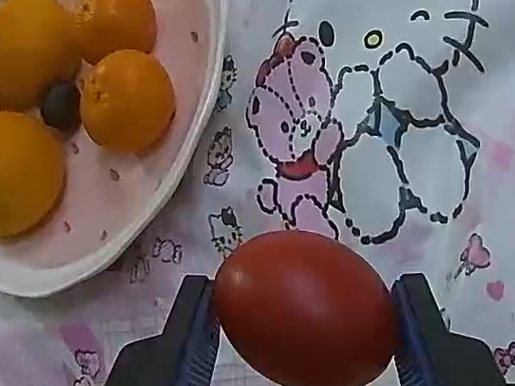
The mandarin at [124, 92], as compared with the red tomato at [298, 302], is found further to the left in the image.
The mandarin is the target; the vertical direction the red tomato at [298, 302] needs to travel in the image is up.
the depth move for the white plate at [114, 195] to reach the red tomato at [298, 302], relative to the camera, is closer
